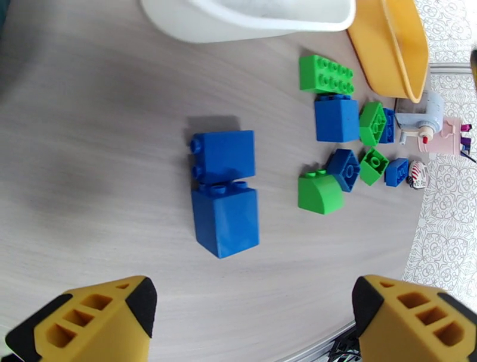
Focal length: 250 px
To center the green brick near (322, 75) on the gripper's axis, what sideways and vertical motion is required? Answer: 65 mm right, 70 mm up
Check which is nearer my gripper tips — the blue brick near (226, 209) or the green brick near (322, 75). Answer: blue brick
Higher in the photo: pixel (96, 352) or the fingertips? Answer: the fingertips
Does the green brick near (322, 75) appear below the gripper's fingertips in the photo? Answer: no
